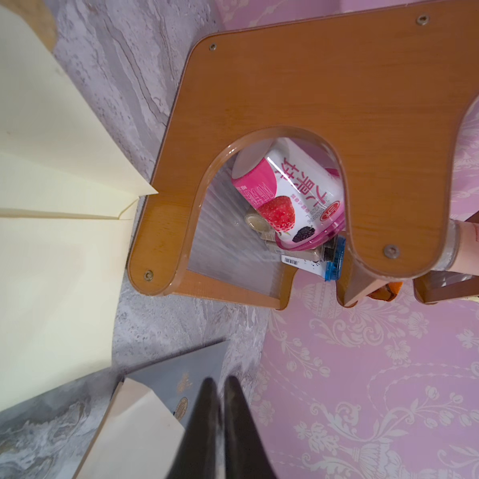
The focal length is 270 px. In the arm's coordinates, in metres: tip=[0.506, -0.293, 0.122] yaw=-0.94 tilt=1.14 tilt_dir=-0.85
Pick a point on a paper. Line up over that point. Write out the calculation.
Paper: at (116, 453)
Going straight down, the gripper lands at: (36, 310)
Offset right in the picture ~ 0.023 m
Offset up in the picture ~ -0.135 m
Picture right, in the arm's axes = (cos(yaw), sin(yaw)) = (cos(-0.94), sin(-0.94)) = (0.590, -0.808)
Picture up, in the arm's axes = (-sin(yaw), cos(yaw)) = (0.808, 0.590)
Move = offset right * picture right + offset up * picture up = 0.023 * (0.590, -0.808) + (-0.135) * (0.808, 0.590) = (-0.096, -0.098) m
New position = tip + move = (0.506, -0.293) + (-0.096, -0.098) = (0.410, -0.391) m
Distance to move = sqrt((-0.096)**2 + (-0.098)**2) = 0.137 m
Lined up already (within 0.02 m)? 0.137 >= 0.02, so no
